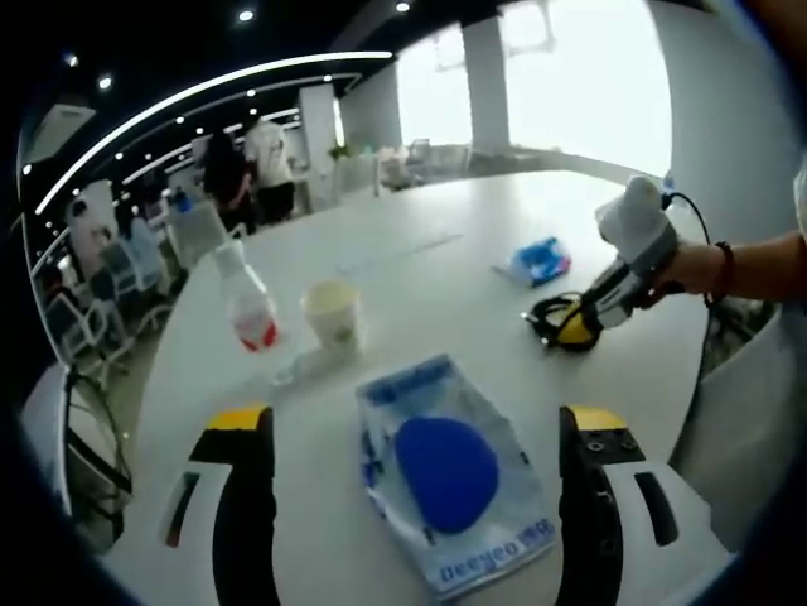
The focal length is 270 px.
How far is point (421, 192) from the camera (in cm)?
105.6
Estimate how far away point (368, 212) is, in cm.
86.7
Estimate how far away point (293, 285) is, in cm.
48.6
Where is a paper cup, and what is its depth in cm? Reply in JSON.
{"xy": [332, 302], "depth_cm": 30.9}
